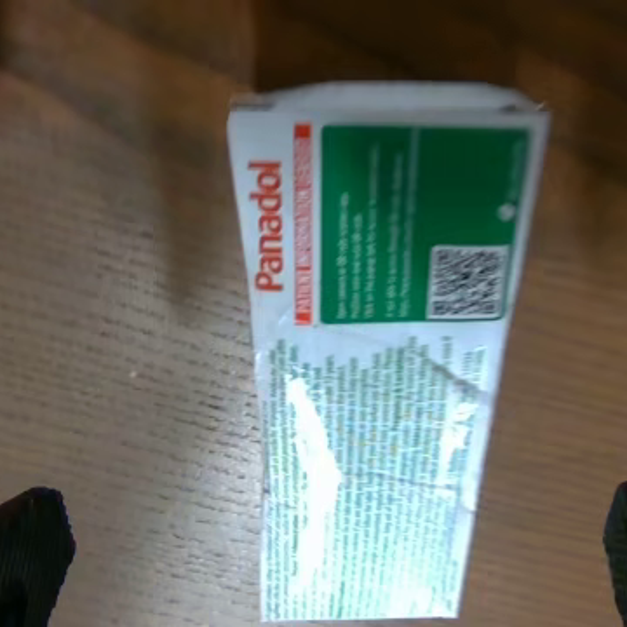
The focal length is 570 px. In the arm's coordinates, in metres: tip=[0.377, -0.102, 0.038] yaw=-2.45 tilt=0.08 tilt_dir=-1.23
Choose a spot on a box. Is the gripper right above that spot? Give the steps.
Box: at (387, 168)
Going straight down, the gripper lands at: (317, 446)
Offset right in the image ≈ 0.011 m
Offset up in the image ≈ 0.054 m
Image right, in the arm's axes = (cos(yaw), sin(yaw)) = (cos(-2.45), sin(-2.45)) = (-0.770, -0.638)
Image up, in the arm's axes = (-sin(yaw), cos(yaw)) = (0.638, -0.770)
Move = offset right × image right + offset up × image up = 0.011 × (-0.770, -0.638) + 0.054 × (0.638, -0.770) = (0.026, -0.049) m
Target = tip + move = (0.377, -0.102) + (0.026, -0.049) = (0.403, -0.151) m
Length of the move = √(0.026² + (-0.049)²) = 0.055 m
Lined up (within 0.02 m)? 0.055 ≥ 0.02, so no
